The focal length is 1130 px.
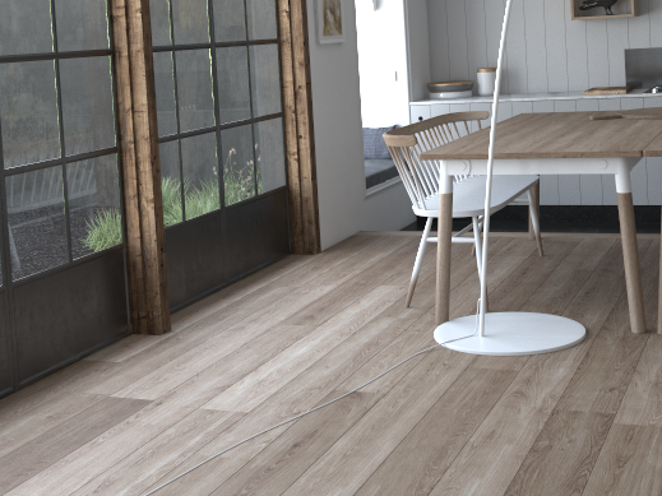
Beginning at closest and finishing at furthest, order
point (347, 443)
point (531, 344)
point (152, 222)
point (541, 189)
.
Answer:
point (347, 443)
point (531, 344)
point (152, 222)
point (541, 189)

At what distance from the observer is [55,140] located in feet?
15.0

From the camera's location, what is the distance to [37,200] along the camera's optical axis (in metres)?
4.47

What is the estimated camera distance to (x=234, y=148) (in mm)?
6032

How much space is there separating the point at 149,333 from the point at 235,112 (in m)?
1.45

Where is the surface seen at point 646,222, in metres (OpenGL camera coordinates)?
(2.18, 0.18, -7.87)

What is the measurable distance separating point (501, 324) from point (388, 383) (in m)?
0.84

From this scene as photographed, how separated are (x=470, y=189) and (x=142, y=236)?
5.65 ft

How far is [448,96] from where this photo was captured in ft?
27.7

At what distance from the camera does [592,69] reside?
835 cm

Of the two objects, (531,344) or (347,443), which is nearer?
(347,443)

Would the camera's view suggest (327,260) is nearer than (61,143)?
No

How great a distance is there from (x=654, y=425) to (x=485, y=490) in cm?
73

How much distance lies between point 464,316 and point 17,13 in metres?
2.31

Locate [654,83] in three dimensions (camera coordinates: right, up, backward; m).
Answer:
(2.37, 1.20, -8.20)

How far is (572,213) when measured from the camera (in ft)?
26.5

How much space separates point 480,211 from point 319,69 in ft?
6.50

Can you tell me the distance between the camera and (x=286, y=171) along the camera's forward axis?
665 centimetres

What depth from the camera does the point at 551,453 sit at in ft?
11.4

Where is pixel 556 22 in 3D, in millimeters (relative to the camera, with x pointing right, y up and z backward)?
(1700, 1694, -8374)

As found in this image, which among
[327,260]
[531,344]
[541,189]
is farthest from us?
[541,189]

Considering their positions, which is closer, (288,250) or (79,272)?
(79,272)

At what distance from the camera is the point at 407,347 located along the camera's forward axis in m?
4.68
